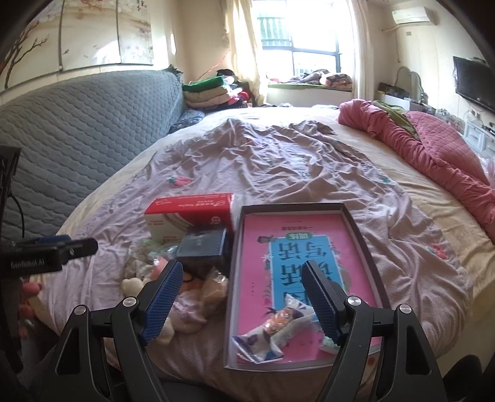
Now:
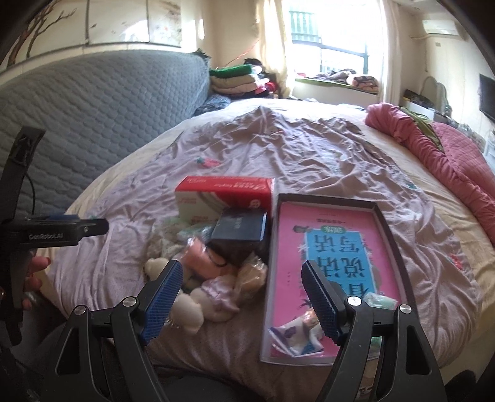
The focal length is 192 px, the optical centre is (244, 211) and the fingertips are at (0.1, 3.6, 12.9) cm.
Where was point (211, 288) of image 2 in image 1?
[178, 302]
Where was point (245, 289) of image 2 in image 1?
[208, 302]
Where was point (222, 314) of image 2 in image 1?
[192, 326]
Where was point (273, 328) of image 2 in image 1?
[237, 337]
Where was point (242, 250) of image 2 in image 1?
[205, 265]
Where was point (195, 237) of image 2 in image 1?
[161, 256]
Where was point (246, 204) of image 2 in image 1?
[208, 221]
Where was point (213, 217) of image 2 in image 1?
[180, 236]
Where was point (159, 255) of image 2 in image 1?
[134, 275]
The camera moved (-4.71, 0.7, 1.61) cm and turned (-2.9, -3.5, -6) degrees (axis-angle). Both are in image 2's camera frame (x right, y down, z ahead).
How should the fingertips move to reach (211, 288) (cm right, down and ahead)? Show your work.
Match in image 1: (178, 302)
Lens distortion: too large to triangulate
Estimated depth ≈ 23.2 cm
Right of the camera ≈ -4.2 cm
Down from the camera ≈ 9.9 cm
Offset = (right, down, depth) - fingertips = (-4.2, 9.9, 23.2) - (0.1, 3.6, 12.9) = (-4.3, 6.3, 10.3) cm
Would closing now pinch that exact spot? no
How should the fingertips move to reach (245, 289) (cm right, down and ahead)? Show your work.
Match in image 1: (208, 302)
Lens distortion: too large to triangulate
Estimated depth ≈ 22.6 cm
Right of the camera ≈ 0.1 cm
Down from the camera ≈ 9.8 cm
Offset = (right, down, depth) - fingertips = (0.1, 9.8, 22.6) - (0.1, 3.6, 12.9) = (0.0, 6.2, 9.7) cm
Would closing now pinch that exact spot? no
